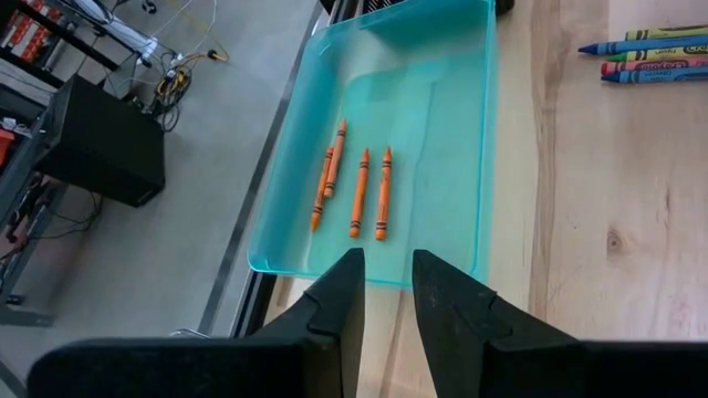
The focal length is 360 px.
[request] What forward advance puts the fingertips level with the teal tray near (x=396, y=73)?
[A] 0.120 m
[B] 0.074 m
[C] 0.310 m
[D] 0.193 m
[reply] [C] 0.310 m
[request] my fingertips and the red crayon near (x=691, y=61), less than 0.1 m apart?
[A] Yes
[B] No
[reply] [B] No
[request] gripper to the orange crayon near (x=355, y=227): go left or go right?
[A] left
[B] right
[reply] [A] left
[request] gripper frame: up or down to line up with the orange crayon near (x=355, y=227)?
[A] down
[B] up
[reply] [A] down
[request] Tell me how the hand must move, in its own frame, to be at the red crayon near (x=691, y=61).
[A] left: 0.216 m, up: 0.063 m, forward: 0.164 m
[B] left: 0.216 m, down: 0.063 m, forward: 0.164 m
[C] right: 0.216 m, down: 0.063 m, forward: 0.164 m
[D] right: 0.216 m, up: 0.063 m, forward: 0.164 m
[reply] [D] right: 0.216 m, up: 0.063 m, forward: 0.164 m
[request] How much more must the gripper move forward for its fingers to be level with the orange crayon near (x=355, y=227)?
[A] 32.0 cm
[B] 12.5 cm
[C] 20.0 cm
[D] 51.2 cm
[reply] [C] 20.0 cm
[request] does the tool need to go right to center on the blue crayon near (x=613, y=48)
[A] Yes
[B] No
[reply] [A] Yes
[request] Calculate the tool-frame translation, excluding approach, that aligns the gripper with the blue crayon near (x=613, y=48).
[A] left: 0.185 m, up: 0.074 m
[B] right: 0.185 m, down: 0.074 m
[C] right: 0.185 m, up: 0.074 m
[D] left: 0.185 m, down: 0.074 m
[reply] [C] right: 0.185 m, up: 0.074 m
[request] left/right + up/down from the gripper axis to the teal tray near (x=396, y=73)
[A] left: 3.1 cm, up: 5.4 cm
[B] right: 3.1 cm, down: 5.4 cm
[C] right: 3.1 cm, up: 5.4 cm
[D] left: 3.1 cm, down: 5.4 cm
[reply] [C] right: 3.1 cm, up: 5.4 cm
